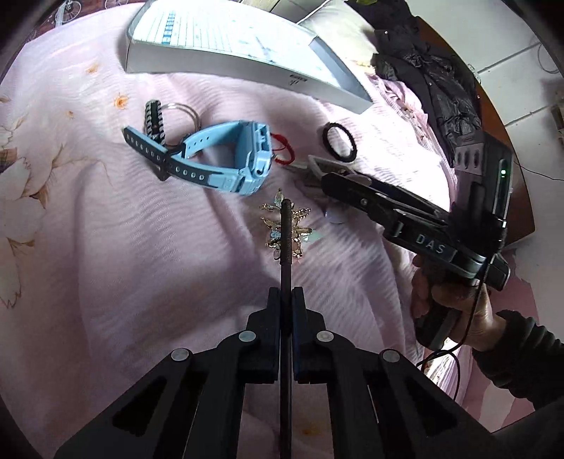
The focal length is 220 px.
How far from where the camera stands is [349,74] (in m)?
0.313

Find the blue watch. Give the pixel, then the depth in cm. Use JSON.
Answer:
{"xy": [226, 159], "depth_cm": 16.7}

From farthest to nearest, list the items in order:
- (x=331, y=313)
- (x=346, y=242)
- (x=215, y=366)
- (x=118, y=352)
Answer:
(x=346, y=242), (x=331, y=313), (x=118, y=352), (x=215, y=366)

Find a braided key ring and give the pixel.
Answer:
[155,118]

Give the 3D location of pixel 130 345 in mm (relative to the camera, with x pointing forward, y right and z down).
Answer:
(88, -86, 60)

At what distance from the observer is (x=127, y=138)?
12.1 cm

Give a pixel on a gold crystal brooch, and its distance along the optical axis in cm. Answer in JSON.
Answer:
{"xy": [298, 230], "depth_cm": 17.2}

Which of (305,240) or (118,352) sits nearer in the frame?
(118,352)

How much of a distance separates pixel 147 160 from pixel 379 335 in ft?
0.815

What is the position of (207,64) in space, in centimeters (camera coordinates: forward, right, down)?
(14.7, -7.2, -16.5)

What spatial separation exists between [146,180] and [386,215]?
171 millimetres

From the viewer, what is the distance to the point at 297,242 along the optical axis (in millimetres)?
167

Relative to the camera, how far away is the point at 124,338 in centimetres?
8.8

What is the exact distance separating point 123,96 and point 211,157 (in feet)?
0.358

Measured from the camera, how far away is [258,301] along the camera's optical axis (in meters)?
0.141

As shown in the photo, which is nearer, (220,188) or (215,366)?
(215,366)

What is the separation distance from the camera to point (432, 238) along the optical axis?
0.404 feet

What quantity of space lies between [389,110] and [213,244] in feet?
1.618

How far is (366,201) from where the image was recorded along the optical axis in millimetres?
158

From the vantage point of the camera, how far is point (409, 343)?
0.194m
